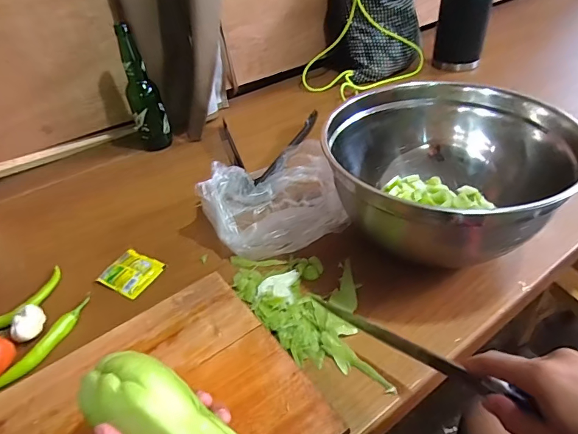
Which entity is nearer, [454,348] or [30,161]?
[454,348]

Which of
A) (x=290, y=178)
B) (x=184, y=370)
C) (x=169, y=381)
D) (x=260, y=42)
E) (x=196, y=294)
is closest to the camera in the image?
(x=169, y=381)

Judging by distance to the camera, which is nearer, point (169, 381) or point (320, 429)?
point (169, 381)

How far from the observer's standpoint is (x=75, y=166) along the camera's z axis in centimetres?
84.8

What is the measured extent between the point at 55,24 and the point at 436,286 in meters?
0.795

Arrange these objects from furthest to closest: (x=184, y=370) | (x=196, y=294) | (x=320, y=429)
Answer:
(x=196, y=294), (x=184, y=370), (x=320, y=429)

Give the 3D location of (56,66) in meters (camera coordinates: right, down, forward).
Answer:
(-0.447, -0.290, 0.766)

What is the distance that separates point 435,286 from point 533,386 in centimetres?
23.6

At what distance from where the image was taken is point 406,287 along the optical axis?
53.5 centimetres

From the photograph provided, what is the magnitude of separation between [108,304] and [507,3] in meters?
2.168

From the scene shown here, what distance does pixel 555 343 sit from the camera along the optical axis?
1252mm

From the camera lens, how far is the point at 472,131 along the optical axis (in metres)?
0.536

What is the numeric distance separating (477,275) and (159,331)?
1.340 feet

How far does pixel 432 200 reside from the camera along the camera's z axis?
60.4 cm

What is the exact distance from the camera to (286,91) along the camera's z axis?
104.1 cm

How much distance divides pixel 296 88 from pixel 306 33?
160 mm

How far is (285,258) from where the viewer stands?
1.896ft

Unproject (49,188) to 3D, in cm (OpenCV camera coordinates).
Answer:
(-47.5, -5.7, 78.8)

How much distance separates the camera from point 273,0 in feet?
3.098

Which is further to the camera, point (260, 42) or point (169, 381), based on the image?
point (260, 42)

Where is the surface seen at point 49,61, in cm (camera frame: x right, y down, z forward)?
(-45.4, -29.5, 75.6)

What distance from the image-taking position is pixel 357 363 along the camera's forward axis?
0.443m

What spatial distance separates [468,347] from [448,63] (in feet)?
2.917
